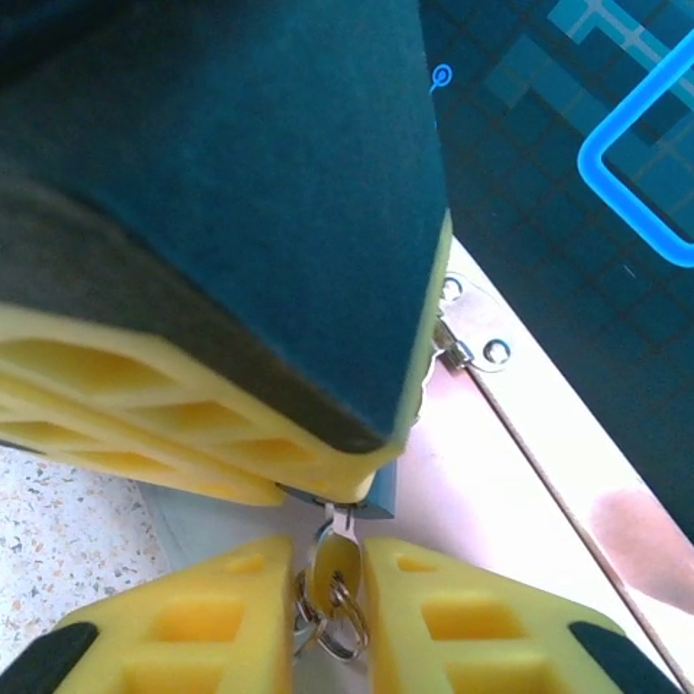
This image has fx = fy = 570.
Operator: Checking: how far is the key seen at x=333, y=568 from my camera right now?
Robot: 8.5 cm
